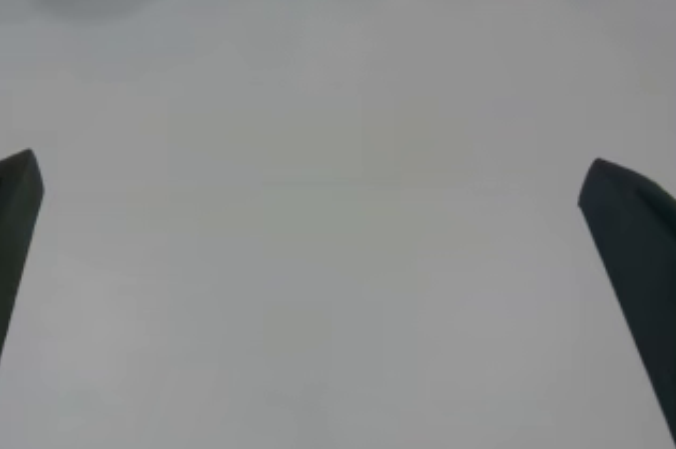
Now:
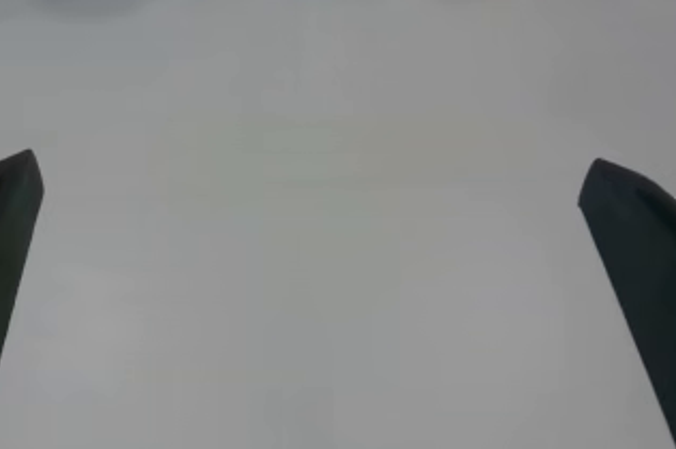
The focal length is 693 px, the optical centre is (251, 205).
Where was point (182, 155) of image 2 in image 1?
[183, 156]
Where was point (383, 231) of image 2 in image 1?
[383, 232]
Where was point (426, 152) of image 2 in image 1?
[426, 153]
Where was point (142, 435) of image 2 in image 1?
[142, 435]
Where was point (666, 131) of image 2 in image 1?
[665, 132]
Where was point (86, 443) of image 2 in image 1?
[87, 443]
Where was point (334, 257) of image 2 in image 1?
[334, 258]
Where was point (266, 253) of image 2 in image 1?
[266, 254]
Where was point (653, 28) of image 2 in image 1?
[652, 30]
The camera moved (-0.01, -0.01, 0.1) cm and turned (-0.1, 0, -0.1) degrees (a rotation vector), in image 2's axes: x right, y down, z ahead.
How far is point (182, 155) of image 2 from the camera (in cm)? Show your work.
In image 1: (183, 156)
Lens distortion: small
Without the rotation = (183, 156) rotated by (0.1, 0, 0.1) degrees = (183, 155)
Disparity in x = 183 - 182 = 1 px, too small to triangulate
Depth by eye ≈ 34.0 cm
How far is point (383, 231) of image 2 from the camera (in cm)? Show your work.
In image 1: (383, 232)
Lens distortion: small
Without the rotation = (383, 232) rotated by (0.1, 0, 0.1) degrees = (383, 231)
Disparity in x = 383 - 383 = 0 px, too small to triangulate
Depth by eye ≈ 30.3 cm
